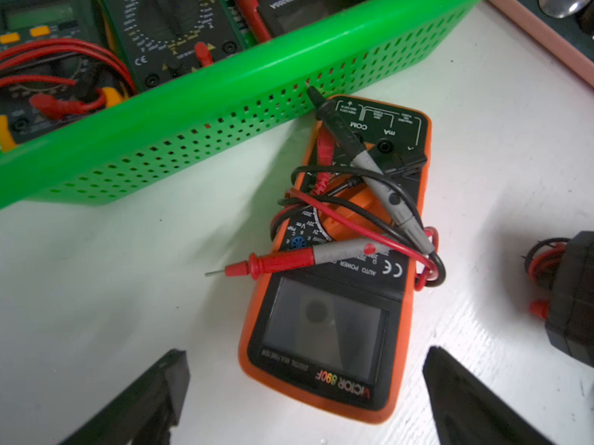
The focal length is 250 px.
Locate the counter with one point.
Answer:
(89,292)

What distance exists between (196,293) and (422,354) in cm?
15.4

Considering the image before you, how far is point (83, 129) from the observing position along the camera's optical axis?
0.295 feet

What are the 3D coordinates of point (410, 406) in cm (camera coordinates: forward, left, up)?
(15.5, -7.2, -10.8)

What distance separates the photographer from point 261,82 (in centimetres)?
9.7

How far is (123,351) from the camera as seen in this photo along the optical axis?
0.167 metres

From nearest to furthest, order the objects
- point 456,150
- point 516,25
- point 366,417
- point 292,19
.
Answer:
point 366,417, point 292,19, point 456,150, point 516,25

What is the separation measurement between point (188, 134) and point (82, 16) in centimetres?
12.6

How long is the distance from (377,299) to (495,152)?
0.502 feet

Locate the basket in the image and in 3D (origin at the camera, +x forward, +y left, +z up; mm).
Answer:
(194, 96), at (93, 38, 44)

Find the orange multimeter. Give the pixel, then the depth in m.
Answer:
(334, 292), 0.129 m

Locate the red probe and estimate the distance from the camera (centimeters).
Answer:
(278, 263), 12.5 centimeters

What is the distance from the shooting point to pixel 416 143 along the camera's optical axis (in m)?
0.151

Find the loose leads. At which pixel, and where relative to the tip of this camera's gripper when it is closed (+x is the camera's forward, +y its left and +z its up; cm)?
(372, 219), offset (2.4, -3.3, 5.0)

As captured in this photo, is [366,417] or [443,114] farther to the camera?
[443,114]

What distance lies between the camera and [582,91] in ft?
0.633

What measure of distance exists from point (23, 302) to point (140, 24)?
0.194m

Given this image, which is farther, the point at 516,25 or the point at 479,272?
the point at 516,25

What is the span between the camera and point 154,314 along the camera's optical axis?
171mm

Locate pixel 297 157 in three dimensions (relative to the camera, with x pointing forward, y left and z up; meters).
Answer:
(0.188, -0.001, 0.046)

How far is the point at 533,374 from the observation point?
155 mm

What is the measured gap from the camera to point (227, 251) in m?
0.177
